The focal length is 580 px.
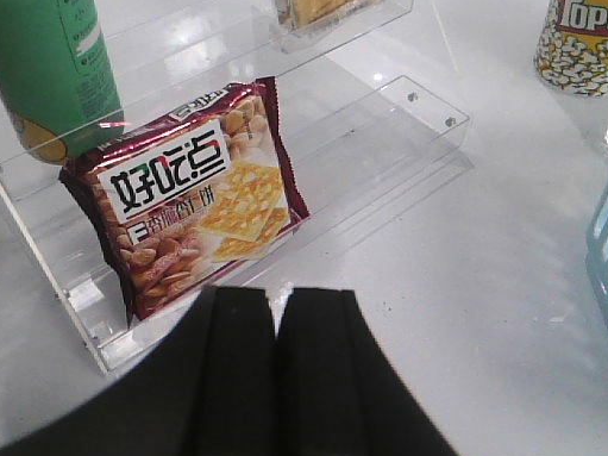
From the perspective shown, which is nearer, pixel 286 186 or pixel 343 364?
pixel 343 364

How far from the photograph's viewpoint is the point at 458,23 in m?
0.64

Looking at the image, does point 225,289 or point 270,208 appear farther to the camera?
point 270,208

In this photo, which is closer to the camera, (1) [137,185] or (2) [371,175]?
(1) [137,185]

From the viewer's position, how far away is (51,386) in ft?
1.23

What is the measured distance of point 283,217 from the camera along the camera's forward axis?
0.42 meters

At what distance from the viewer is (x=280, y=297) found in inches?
16.43

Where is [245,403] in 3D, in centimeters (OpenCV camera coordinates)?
(-0.8, 2.4, 8.1)

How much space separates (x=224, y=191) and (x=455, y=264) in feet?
0.60

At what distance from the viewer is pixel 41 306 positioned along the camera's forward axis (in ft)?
1.34

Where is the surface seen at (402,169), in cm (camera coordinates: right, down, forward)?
(8.4, -5.0, 50.0)

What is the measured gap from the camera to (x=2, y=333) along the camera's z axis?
396 millimetres

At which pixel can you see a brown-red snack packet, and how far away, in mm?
[189, 206], 362 mm

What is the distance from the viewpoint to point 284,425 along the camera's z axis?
8.3 centimetres

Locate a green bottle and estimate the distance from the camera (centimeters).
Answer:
[35, 35], 28.7 centimeters

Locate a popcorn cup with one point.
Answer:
(594, 22)

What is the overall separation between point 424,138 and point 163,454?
1.592 ft

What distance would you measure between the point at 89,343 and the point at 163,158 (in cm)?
12.2

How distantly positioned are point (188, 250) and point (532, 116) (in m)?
0.35

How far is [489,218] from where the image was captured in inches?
18.40
